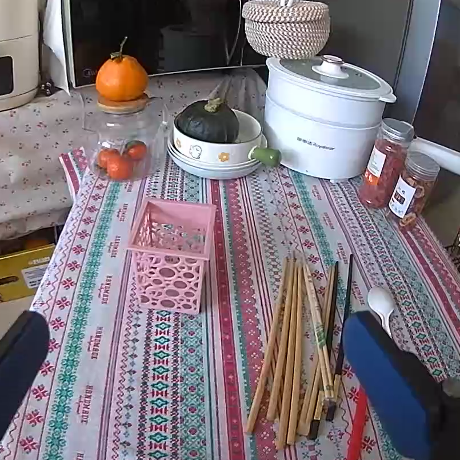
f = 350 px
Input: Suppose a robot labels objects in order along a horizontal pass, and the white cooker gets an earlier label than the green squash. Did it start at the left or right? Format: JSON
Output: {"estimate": "right"}
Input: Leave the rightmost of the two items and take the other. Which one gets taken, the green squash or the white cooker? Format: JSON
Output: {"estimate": "the green squash"}
